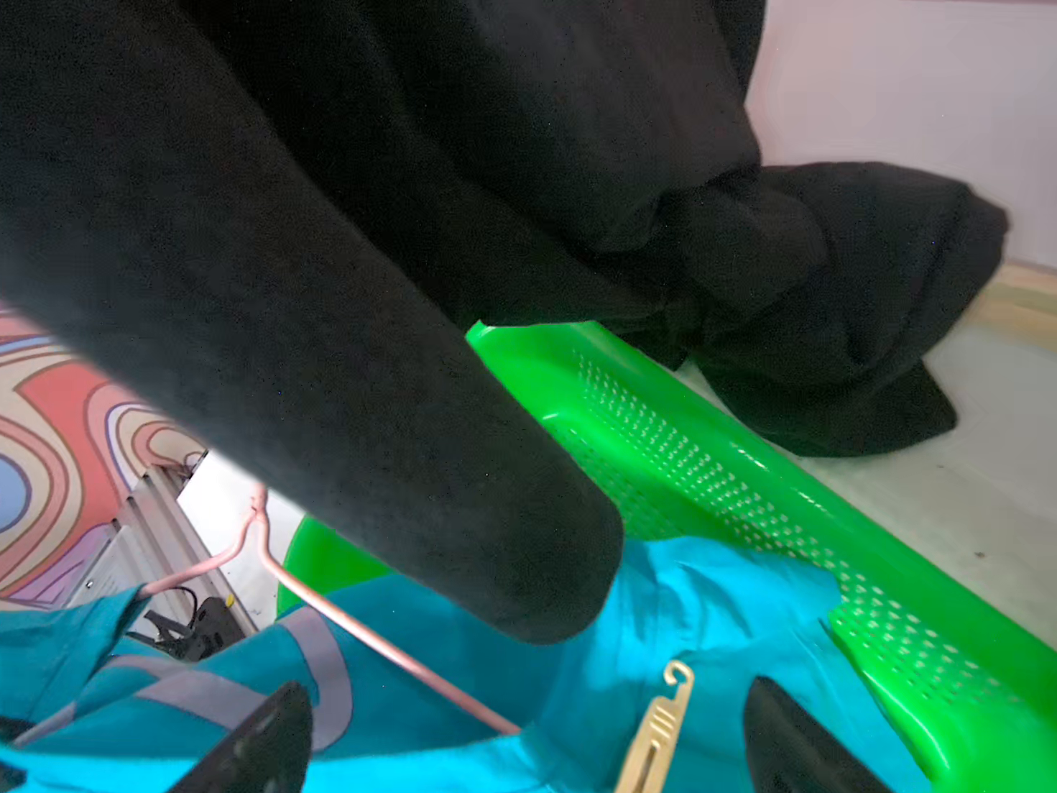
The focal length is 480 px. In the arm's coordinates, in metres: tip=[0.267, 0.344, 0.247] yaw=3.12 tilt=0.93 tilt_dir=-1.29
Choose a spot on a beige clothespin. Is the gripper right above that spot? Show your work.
Beige clothespin: pixel (637, 792)
Where the gripper would land: (649, 678)
Gap right in the picture ≈ 0.000 m
Gap up in the picture ≈ -0.033 m
Picture right, in the arm's axes = (cos(yaw), sin(yaw)) = (cos(3.12), sin(3.12)) = (-1.000, 0.022)
Picture up, in the arm's axes = (-sin(yaw), cos(yaw)) = (-0.022, -1.000)
Move = gap right · picture right + gap up · picture up = 0.000 · (-1.000, 0.022) + (-0.033) · (-0.022, -1.000) = (0.001, 0.033) m
Goal = tip + move = (0.267, 0.344) + (0.001, 0.033) = (0.268, 0.377) m
Length of the move = √(0.001² + 0.033²) = 0.033 m
Lined up (within 0.02 m)? 0.033 ≥ 0.02, so no
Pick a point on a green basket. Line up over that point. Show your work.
Green basket: pixel (968, 681)
Where the gripper would land: (649, 678)
Gap right in the picture ≈ 0.129 m
Gap up in the picture ≈ 0.001 m
Picture right, in the arm's axes = (cos(yaw), sin(yaw)) = (cos(3.12), sin(3.12)) = (-1.000, 0.022)
Picture up, in the arm's axes = (-sin(yaw), cos(yaw)) = (-0.022, -1.000)
Move = gap right · picture right + gap up · picture up = 0.129 · (-1.000, 0.022) + 0.001 · (-0.022, -1.000) = (-0.129, 0.002) m
Goal = tip + move = (0.267, 0.344) + (-0.129, 0.002) = (0.138, 0.346) m
Length of the move = √((-0.129)² + 0.002²) = 0.129 m
Lined up to begin with (within 0.02 m)? 0.129 ≥ 0.02, so no
